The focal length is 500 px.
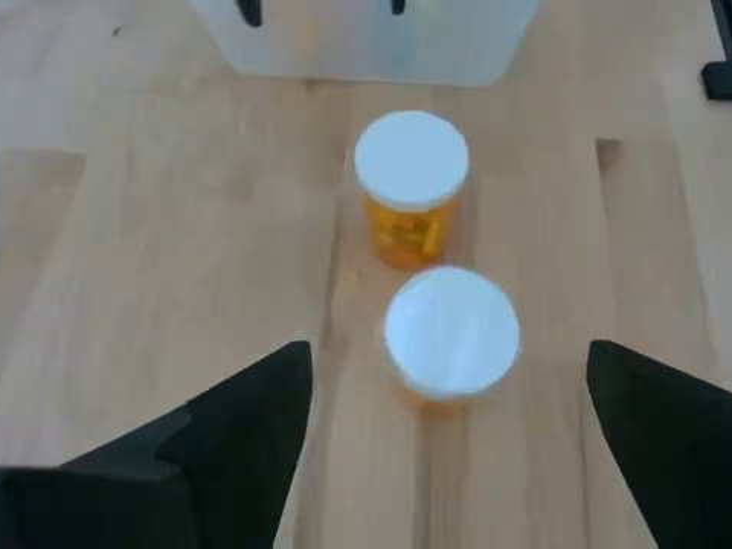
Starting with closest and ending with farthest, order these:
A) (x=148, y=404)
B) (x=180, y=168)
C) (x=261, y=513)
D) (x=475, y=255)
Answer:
1. (x=261, y=513)
2. (x=148, y=404)
3. (x=475, y=255)
4. (x=180, y=168)

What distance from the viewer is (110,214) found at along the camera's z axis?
264 millimetres

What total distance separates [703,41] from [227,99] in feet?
0.989

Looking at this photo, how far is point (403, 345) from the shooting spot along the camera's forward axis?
162mm

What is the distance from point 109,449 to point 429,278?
121 mm

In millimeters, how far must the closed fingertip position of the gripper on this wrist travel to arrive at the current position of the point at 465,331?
56

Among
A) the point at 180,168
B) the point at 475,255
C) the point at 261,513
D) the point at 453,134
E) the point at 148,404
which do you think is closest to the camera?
the point at 261,513

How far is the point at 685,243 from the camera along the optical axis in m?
0.243

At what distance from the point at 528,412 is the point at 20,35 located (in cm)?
36.5

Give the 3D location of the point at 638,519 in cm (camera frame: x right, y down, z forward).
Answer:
(11.3, 10.2, 19.3)

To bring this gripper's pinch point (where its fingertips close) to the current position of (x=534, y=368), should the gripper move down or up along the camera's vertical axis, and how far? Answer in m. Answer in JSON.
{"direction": "down", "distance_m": 0.023}

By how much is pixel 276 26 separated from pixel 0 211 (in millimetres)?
171

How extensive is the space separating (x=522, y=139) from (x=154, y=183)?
202 mm

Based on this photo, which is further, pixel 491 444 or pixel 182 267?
pixel 182 267

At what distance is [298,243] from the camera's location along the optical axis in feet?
0.830

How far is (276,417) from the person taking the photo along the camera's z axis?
0.285 feet

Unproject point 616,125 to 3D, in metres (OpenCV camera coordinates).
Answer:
(0.146, -0.087, 0.276)

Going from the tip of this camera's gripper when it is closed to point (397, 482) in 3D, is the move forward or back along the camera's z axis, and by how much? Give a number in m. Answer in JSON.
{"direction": "forward", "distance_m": 0.097}

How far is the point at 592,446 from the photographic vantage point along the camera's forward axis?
0.676ft

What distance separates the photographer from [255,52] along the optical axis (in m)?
0.283

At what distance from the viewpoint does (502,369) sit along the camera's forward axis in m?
0.157

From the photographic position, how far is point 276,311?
23.9 cm

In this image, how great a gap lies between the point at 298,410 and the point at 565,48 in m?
0.299

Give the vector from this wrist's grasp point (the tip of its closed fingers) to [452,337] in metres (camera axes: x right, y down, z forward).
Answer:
(0.009, 0.001, 0.054)

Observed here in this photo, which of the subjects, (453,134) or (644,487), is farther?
(453,134)

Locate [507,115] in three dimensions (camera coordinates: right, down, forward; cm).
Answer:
(8.2, -9.2, 28.1)
